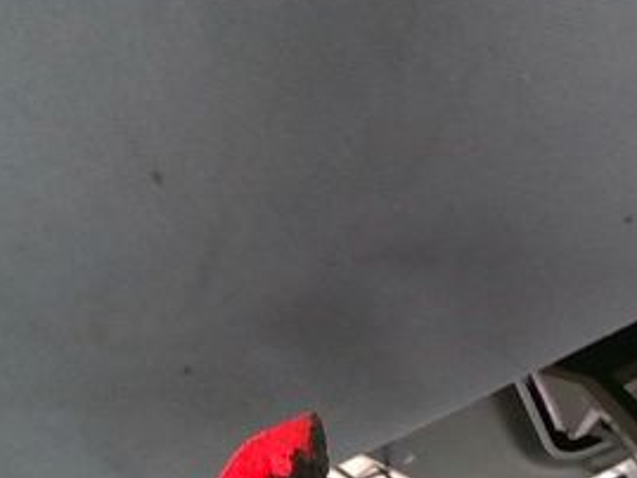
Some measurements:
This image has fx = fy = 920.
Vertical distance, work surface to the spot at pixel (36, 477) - 0.000 m
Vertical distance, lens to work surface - 0.182 m
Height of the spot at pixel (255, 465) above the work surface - 0.109 m
